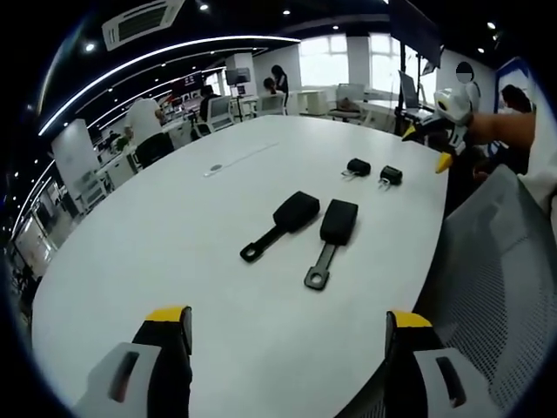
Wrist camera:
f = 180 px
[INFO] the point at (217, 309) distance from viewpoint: 8.2 inches
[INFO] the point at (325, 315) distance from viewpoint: 7.7 inches
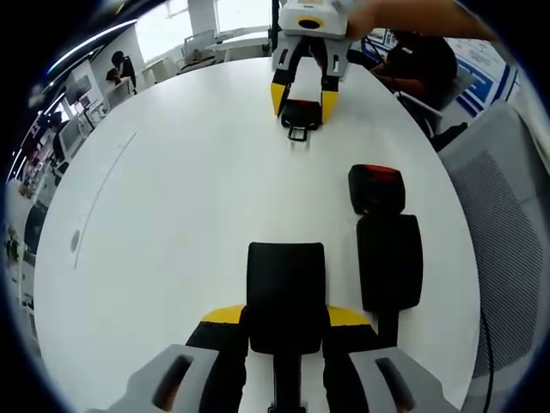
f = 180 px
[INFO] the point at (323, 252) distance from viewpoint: 4.3 inches
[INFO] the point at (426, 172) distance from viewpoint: 7.4 inches
